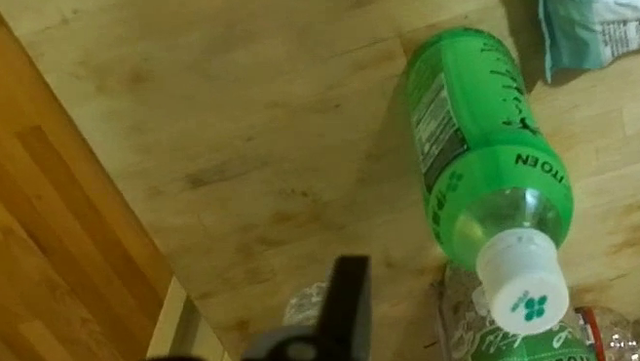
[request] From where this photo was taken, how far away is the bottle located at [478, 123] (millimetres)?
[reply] It's roughly 311 millimetres from the lens.
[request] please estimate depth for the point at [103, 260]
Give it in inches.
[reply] The point at [103, 260] sits about 63.5 inches away.
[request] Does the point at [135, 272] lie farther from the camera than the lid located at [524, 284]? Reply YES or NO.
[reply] YES.
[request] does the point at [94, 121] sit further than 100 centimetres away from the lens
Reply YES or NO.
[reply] NO.
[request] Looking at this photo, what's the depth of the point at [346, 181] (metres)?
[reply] It's 0.475 metres away.
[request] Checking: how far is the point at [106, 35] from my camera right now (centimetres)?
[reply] Close to 43.2 centimetres.
